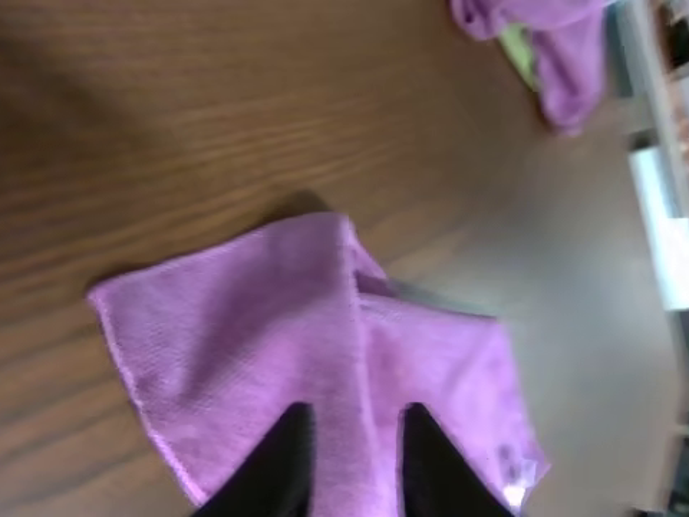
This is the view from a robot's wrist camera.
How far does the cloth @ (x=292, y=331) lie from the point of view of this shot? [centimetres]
17.6 cm.
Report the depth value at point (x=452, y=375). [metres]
0.260 m.
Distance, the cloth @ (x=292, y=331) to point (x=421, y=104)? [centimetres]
21.3 cm.
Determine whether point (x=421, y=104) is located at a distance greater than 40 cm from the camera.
No.
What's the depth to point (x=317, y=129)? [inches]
10.0 in.
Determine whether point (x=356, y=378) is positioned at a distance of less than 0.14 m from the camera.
No.
